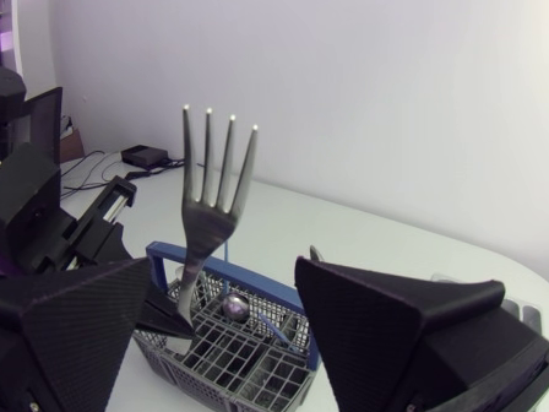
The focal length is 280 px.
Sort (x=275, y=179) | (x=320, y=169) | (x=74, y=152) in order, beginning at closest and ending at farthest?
(x=320, y=169) → (x=275, y=179) → (x=74, y=152)

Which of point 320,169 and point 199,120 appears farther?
point 199,120

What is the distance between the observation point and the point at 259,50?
742 mm

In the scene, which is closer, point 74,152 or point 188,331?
point 188,331

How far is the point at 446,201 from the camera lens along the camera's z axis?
63.2cm

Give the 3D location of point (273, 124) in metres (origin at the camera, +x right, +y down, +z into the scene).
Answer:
(0.002, -0.250, 0.836)

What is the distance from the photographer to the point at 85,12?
3.780ft

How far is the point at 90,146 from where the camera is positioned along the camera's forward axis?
179.0cm

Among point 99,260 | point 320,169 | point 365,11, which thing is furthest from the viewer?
point 320,169

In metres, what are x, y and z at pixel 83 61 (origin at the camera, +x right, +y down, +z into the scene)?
(-1.259, -0.990, 1.378)

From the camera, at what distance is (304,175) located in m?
0.857

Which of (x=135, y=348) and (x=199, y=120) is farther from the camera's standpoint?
(x=199, y=120)

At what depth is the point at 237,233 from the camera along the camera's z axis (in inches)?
26.84

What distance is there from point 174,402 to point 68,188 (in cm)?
100.5

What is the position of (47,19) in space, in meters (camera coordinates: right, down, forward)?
(-2.067, -1.797, 1.510)

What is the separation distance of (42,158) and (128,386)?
38.0 centimetres

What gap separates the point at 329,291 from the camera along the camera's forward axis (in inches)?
3.31

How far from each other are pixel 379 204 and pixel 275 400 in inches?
24.97

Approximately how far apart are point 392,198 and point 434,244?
17.5 centimetres

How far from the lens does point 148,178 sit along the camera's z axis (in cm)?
99.8

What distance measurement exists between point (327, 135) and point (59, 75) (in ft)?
8.133

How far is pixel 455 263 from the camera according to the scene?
1.815 ft

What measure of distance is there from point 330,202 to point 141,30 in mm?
1081
